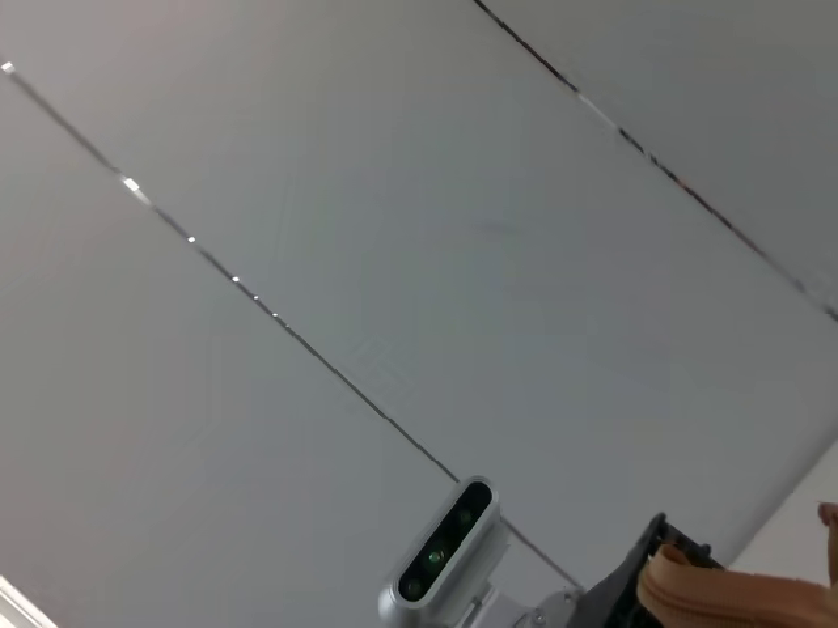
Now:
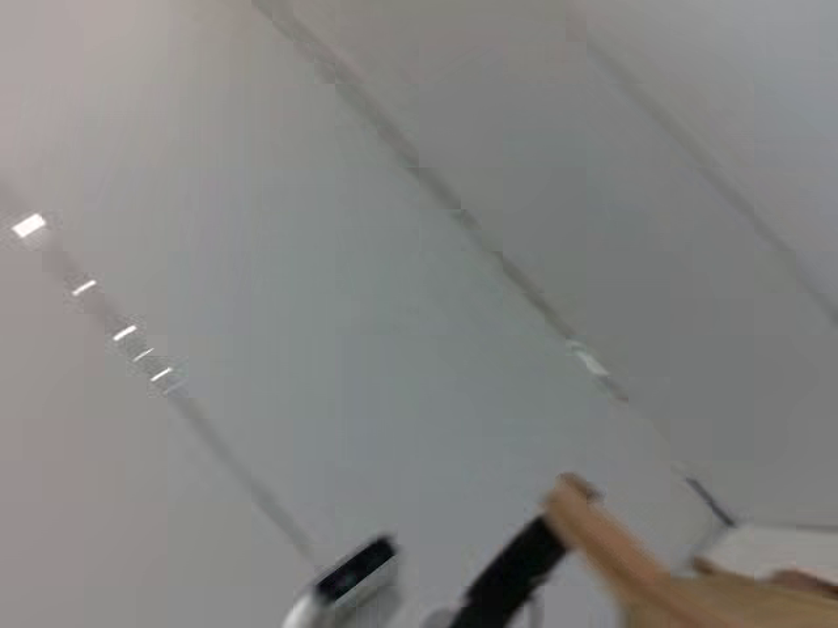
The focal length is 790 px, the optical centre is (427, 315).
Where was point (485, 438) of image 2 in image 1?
[625, 313]
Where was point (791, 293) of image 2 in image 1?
out of view
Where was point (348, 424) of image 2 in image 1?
[475, 315]
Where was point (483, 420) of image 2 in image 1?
[622, 293]
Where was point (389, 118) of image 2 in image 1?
out of view
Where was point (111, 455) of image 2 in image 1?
[245, 371]
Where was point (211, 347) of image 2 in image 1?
[323, 252]
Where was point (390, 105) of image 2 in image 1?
out of view
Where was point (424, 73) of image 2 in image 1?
out of view
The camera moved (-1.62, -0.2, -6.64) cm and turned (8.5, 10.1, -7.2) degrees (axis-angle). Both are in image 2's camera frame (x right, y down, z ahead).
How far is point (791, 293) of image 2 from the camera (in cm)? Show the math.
Same point in image 1: out of view, so can't triangulate
Depth by eye ≈ 71.9 cm
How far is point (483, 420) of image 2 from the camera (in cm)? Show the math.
Same point in image 1: (622, 293)
Lens distortion: small
With the camera's turn undone = (622, 293) rotated by (-8.5, -10.1, 7.2) degrees = (474, 425)
Disparity in x = 474 - 483 = -9 px, too small to triangulate
Depth by eye ≈ 94.1 cm
